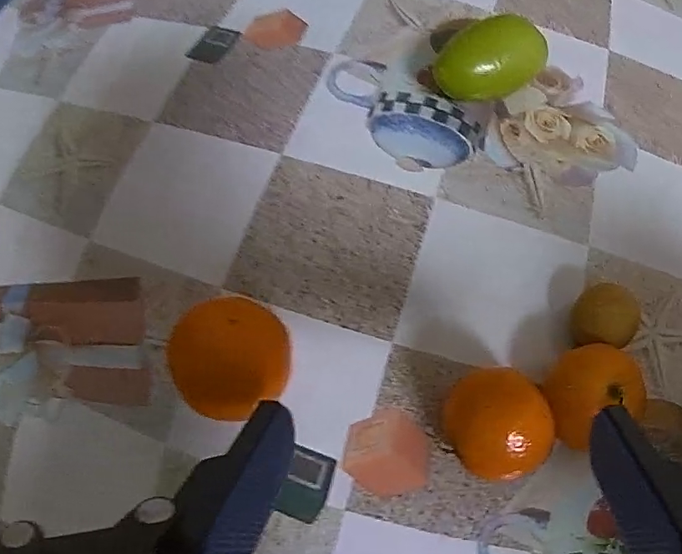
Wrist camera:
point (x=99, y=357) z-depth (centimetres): 18.2
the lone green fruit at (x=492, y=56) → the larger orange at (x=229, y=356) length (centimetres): 15.4
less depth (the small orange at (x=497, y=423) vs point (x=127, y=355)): small orange at (x=497, y=423)
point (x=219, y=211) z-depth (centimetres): 20.2
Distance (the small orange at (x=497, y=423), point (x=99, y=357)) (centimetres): 14.6
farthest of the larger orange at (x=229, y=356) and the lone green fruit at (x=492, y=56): lone green fruit
